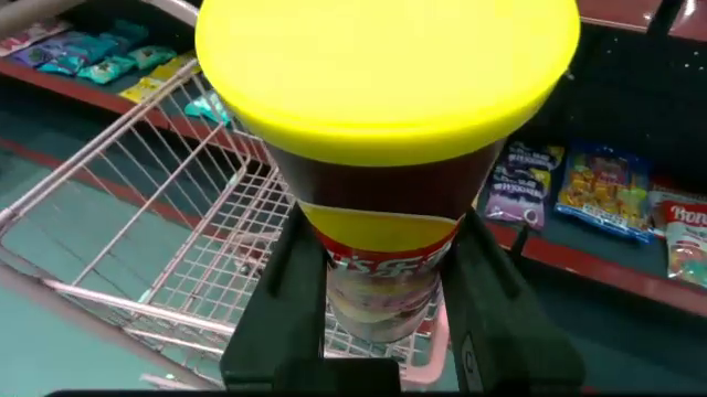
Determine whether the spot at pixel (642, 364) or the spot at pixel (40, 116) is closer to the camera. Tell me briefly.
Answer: the spot at pixel (642, 364)
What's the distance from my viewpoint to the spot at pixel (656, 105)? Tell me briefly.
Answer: It's 69.8 cm away.
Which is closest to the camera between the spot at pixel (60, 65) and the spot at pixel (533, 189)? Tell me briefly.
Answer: Going with the spot at pixel (533, 189).
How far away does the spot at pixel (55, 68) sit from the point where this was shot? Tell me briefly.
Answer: 99.1 cm.
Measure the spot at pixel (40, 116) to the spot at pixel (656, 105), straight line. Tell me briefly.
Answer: I'd say 210.6 cm.
